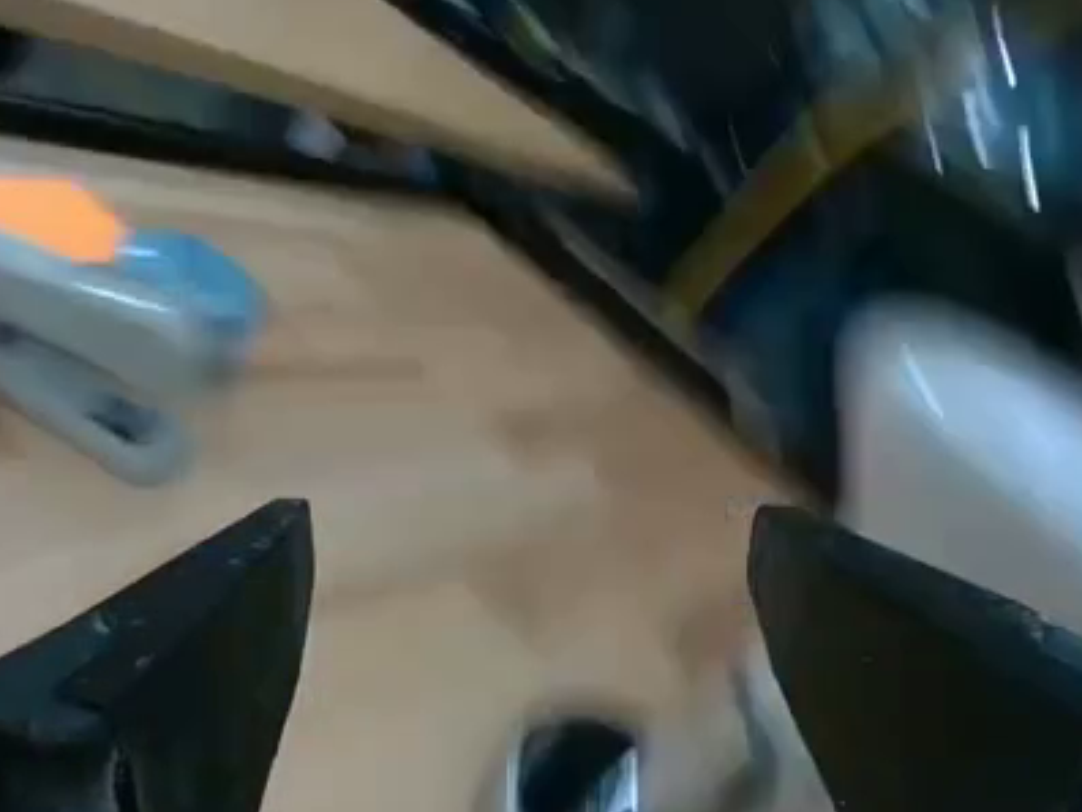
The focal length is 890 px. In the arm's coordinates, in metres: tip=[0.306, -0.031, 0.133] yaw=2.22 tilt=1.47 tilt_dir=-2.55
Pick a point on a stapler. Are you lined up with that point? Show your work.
Stapler: at (53, 336)
Spot straight below the gripper: below the picture
Error right in the picture ≈ -0.094 m
Error up in the picture ≈ 0.177 m
Picture right, in the arm's axes = (cos(yaw), sin(yaw)) = (cos(2.22), sin(2.22)) = (-0.605, 0.797)
Picture up, in the arm's axes = (-sin(yaw), cos(yaw)) = (-0.797, -0.605)
Move = error right × picture right + error up × picture up = -0.094 × (-0.605, 0.797) + 0.177 × (-0.797, -0.605) = (-0.084, -0.182) m
Goal = tip + move = (0.306, -0.031) + (-0.084, -0.182) = (0.222, -0.213) m
Distance to move = √((-0.084)² + (-0.182)²) = 0.200 m
Lined up (within 0.02 m)? 0.200 ≥ 0.02, so no
